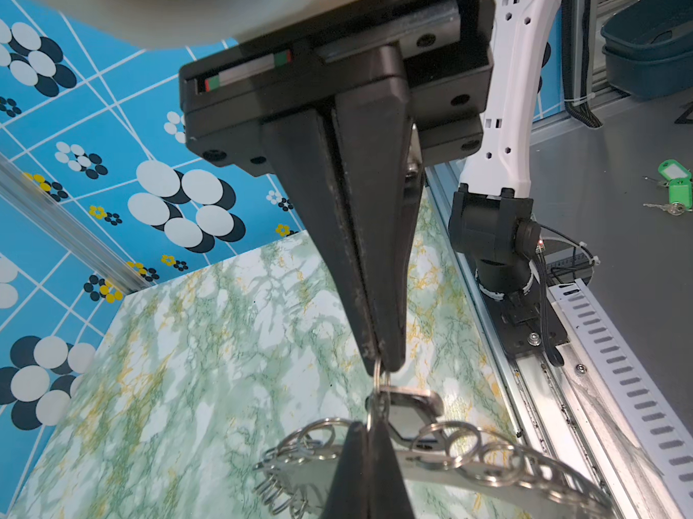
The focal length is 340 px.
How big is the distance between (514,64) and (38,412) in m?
0.86

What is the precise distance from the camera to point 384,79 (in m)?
0.09

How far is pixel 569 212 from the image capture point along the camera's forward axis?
18.86 inches

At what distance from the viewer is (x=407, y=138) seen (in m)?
0.10

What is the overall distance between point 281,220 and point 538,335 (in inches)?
21.69

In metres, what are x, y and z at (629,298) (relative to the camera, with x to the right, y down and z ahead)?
(0.323, 0.042, 0.377)

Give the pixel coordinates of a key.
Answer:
(413, 400)

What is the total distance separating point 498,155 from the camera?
33.2 cm

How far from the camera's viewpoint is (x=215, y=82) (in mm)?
104

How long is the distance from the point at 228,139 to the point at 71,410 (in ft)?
2.40

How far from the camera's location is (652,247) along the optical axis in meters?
0.40

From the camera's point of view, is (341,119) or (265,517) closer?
(341,119)

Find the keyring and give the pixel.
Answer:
(544, 493)

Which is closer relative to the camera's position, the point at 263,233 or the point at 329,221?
the point at 329,221

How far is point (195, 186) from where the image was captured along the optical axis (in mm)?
705

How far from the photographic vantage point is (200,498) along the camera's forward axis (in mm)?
434

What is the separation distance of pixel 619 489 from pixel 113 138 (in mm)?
833

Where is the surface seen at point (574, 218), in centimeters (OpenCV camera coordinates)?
(32.6, -5.6, 47.1)

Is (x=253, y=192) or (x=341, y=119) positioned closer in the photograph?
(x=341, y=119)
